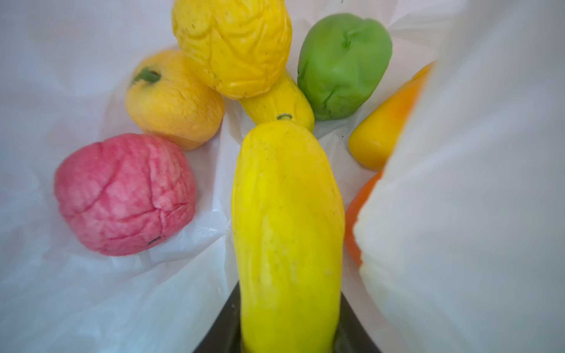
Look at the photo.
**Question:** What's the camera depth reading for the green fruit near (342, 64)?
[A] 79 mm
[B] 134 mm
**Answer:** [B]

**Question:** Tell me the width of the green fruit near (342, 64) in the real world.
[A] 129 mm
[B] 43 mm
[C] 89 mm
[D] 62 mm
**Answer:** [D]

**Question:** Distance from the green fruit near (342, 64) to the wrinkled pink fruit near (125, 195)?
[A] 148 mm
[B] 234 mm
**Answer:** [A]

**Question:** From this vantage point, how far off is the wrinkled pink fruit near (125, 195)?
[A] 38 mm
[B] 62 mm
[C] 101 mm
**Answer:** [C]

